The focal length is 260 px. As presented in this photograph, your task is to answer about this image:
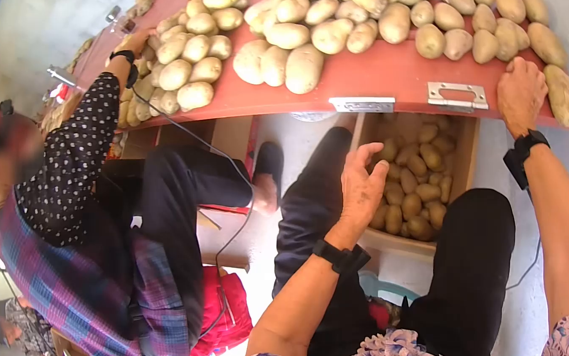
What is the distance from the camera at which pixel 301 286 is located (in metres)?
0.313

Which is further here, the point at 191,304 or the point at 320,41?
the point at 191,304

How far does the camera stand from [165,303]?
15.93 inches

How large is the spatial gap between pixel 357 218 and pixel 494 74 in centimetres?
34.5

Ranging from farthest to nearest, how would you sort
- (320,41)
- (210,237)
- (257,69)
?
(210,237) → (257,69) → (320,41)

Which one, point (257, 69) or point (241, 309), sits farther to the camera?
point (241, 309)

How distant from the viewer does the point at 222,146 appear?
0.720 meters

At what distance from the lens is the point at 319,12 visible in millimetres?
383

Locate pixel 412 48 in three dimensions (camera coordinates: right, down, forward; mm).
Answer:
(207, -229, 367)

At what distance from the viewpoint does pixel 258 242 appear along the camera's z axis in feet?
2.771

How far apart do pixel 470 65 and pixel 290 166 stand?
644mm

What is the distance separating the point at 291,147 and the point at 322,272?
605mm

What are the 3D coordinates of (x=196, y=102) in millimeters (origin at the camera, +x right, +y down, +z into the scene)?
(-182, -148, 488)

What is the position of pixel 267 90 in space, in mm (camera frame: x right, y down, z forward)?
(-36, -156, 453)

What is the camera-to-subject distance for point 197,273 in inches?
20.26

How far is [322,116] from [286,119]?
137mm

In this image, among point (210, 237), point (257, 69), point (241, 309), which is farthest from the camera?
point (210, 237)

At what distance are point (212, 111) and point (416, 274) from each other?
694 millimetres

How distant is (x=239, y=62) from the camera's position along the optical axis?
0.445 metres

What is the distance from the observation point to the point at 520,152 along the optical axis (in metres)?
0.245

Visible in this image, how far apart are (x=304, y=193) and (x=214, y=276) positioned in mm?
297

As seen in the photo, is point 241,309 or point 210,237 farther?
point 210,237

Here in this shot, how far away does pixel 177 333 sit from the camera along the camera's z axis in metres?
0.410
